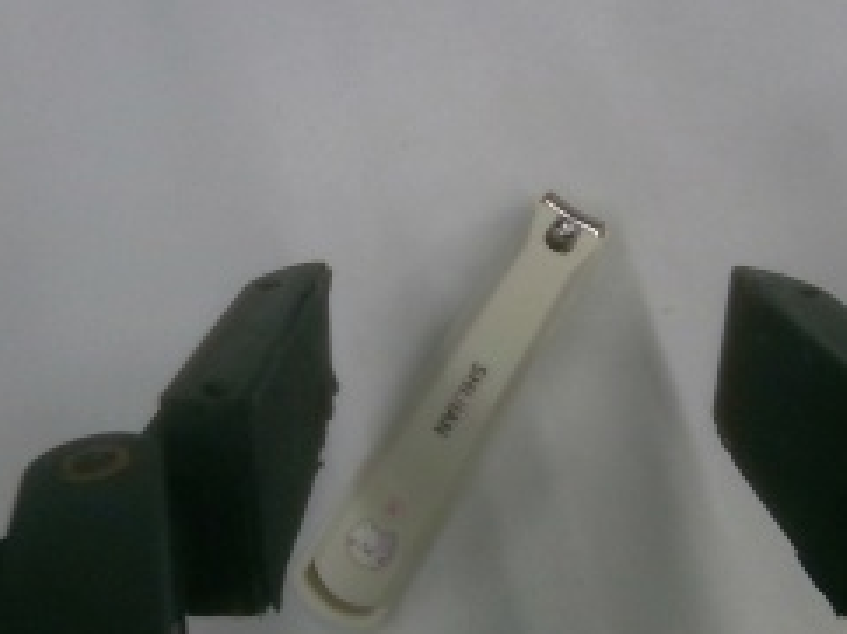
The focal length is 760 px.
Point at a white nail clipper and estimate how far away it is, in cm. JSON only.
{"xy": [390, 520], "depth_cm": 10.6}
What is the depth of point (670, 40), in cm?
13.3
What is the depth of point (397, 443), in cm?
10.7
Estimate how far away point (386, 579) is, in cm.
10.6
